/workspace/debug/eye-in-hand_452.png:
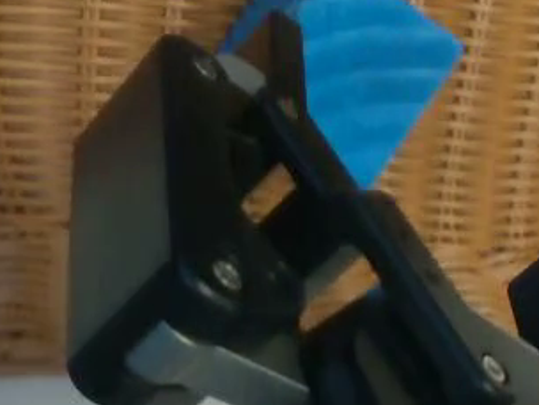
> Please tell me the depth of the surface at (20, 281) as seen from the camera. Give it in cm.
34.2 cm or so.
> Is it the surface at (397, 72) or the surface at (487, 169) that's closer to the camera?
The surface at (397, 72), it seems.
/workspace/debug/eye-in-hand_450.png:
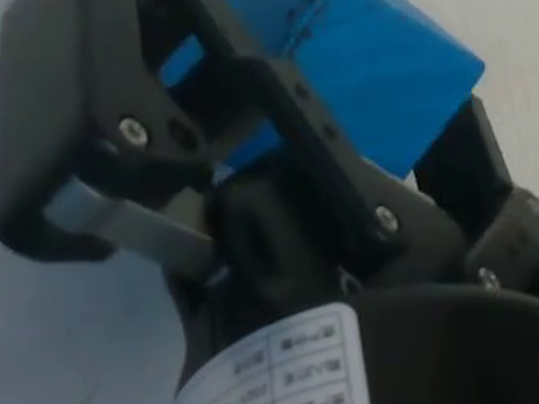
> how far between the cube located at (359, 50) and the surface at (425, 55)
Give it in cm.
Just about 1.5 cm.
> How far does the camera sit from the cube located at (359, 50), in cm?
Its depth is about 20.9 cm.
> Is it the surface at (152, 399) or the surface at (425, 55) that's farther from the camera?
The farther one is the surface at (152, 399).
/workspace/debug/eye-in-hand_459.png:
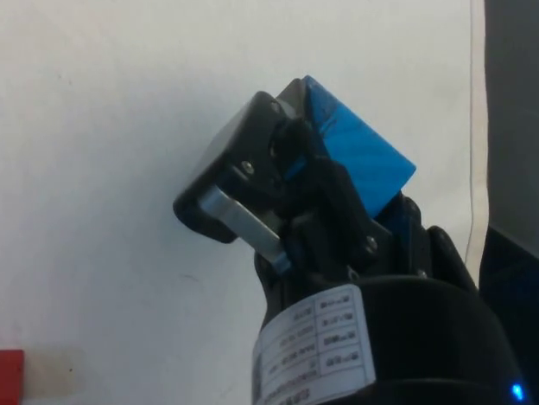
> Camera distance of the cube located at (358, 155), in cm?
Roughly 21.2 cm from the viewpoint.
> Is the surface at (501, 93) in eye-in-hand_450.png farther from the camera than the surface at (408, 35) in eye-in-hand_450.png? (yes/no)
Yes
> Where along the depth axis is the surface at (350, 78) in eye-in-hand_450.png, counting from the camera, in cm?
21.0 cm.
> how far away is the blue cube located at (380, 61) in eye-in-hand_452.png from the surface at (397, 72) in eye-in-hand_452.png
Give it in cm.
Around 0.6 cm.
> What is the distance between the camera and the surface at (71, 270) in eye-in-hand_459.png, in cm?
I'd say 38.8 cm.
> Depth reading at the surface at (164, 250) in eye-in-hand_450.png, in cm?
14.6 cm.
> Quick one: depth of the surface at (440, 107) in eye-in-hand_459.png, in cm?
43.2 cm from the camera.
